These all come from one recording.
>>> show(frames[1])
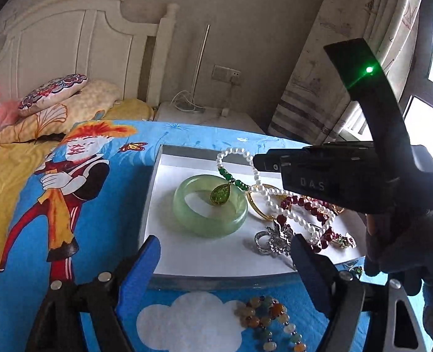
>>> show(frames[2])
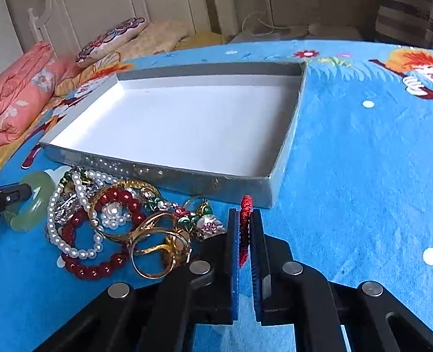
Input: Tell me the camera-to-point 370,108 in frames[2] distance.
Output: approximately 21.8 cm
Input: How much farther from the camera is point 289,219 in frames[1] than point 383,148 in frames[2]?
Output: 4.1 cm
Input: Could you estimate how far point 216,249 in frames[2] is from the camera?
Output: approximately 8.9 cm
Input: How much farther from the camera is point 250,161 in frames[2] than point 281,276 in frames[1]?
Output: 7.4 cm
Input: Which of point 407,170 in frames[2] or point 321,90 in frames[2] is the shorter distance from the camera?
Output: point 407,170 in frames[2]
